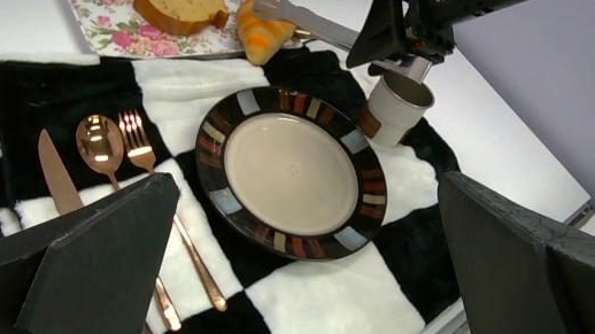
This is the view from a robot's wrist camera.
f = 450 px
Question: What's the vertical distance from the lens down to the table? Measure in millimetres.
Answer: It's 384 mm up.

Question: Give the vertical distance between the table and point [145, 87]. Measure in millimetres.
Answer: Its height is 18 mm.

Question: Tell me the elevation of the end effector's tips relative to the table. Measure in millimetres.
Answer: The drop is 272 mm.

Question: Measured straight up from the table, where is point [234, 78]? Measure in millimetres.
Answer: It's 24 mm up.

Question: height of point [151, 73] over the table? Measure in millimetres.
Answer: It's 22 mm up.

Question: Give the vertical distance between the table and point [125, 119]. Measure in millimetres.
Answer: Its height is 15 mm.

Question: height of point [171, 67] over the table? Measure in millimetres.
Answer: Its height is 24 mm.

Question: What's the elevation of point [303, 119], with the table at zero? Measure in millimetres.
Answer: Its height is 20 mm.

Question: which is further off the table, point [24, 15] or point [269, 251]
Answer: Point [269, 251] is higher.

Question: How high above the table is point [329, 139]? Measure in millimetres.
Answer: Its height is 18 mm.

